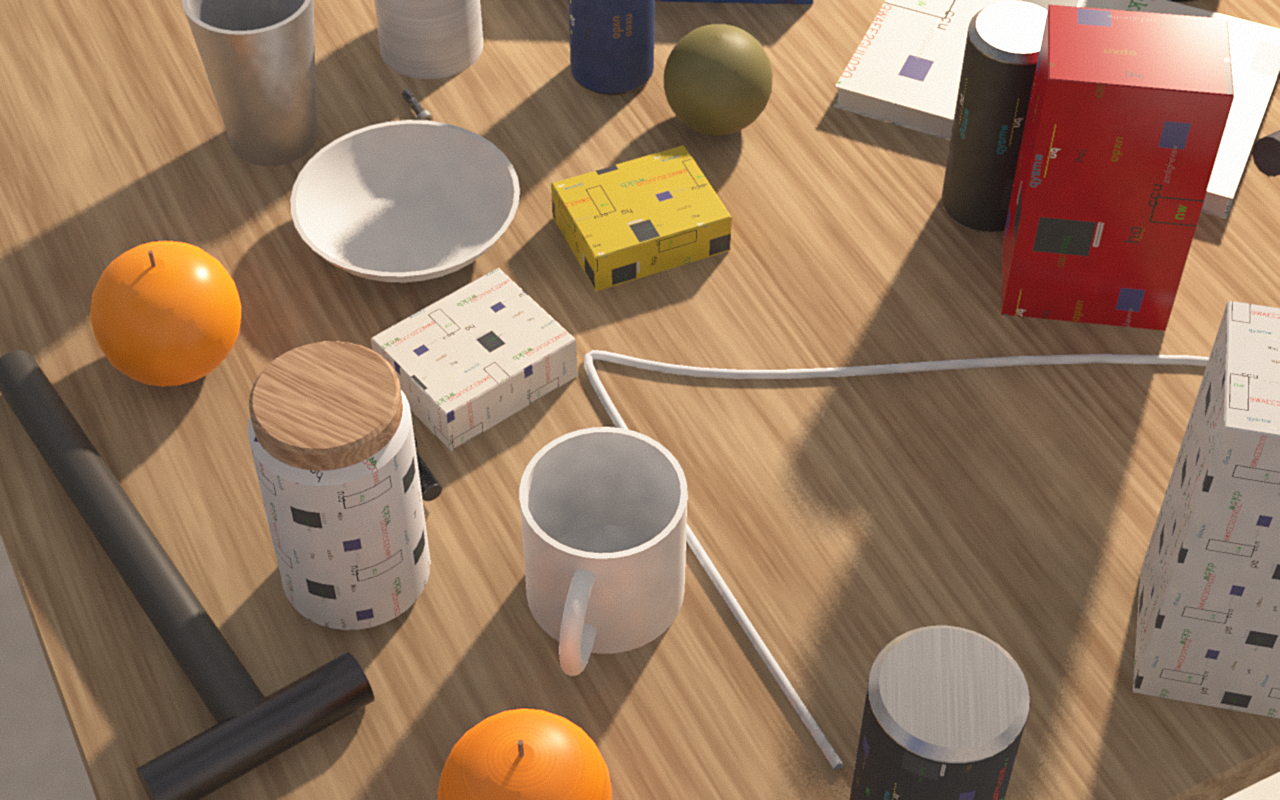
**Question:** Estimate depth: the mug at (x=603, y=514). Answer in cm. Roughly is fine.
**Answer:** 100 centimetres.

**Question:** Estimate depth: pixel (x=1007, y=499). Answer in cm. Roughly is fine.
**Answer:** 103 centimetres.

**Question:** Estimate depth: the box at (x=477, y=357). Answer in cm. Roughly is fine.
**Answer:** 105 centimetres.

